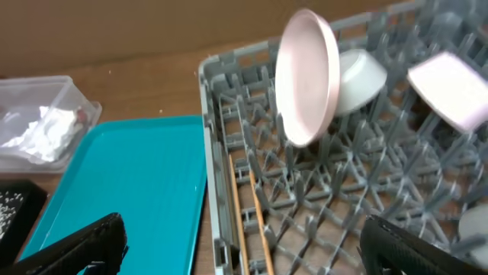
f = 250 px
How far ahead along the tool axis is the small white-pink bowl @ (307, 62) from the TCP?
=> Looks like 30.7 cm.
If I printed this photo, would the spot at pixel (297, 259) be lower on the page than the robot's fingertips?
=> Yes.
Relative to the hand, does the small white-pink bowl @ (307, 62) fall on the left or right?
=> My answer: right.
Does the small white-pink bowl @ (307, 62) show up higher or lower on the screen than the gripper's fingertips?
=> In the shot, the small white-pink bowl @ (307, 62) appears higher than the gripper's fingertips.
